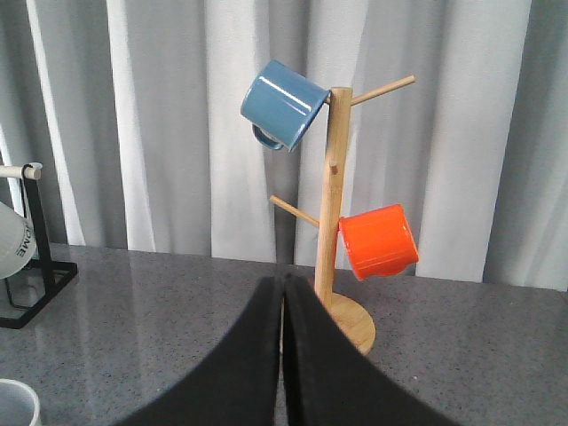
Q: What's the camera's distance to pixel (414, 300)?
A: 0.605 m
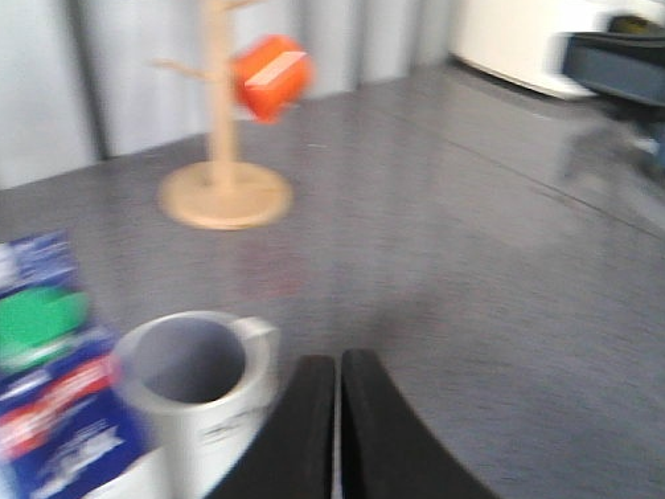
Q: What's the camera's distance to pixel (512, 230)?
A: 0.680 m
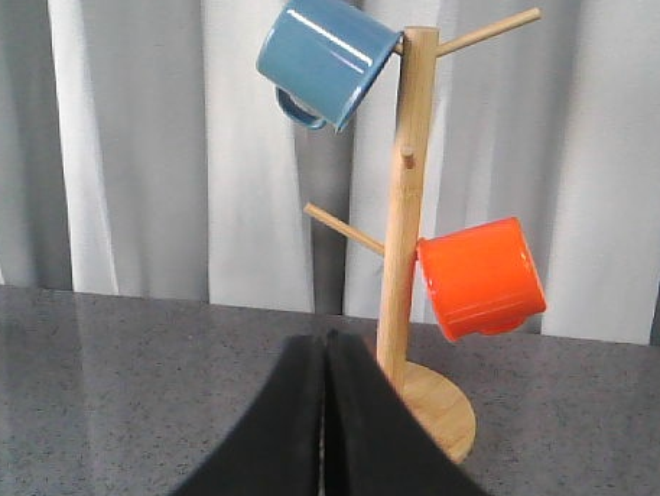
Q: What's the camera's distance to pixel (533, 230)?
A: 0.648 m
